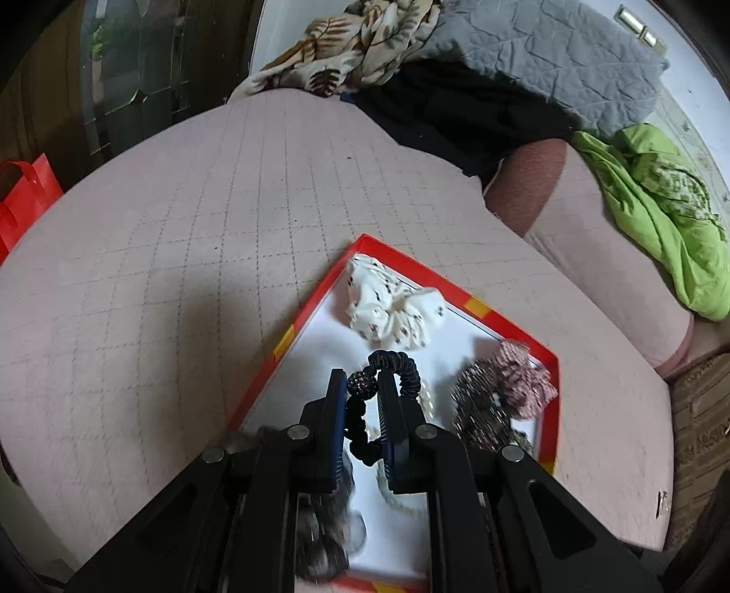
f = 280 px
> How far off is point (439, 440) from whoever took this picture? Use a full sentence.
The z-distance from the camera to point (439, 440) is 7.5 cm.
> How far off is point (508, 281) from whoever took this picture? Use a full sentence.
The z-distance from the camera to point (508, 281) is 35.7 cm.
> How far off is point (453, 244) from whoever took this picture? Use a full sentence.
The z-distance from the camera to point (453, 244) is 35.3 cm.
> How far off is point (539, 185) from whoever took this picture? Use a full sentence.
The z-distance from the camera to point (539, 185) is 41.7 cm.
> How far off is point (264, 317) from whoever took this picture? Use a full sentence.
The z-distance from the camera to point (264, 317) is 21.4 cm.
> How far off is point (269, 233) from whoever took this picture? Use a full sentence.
The z-distance from the camera to point (269, 233) is 26.3 cm.
